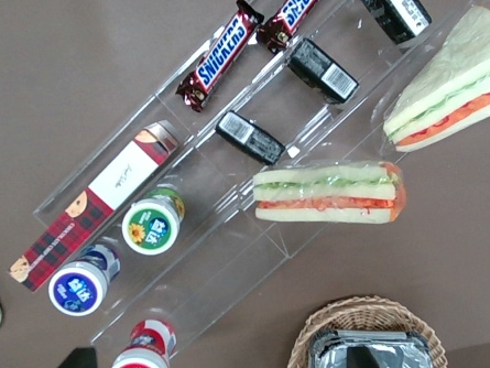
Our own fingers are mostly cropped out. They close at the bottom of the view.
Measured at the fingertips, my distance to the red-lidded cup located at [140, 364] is 27.0 cm.
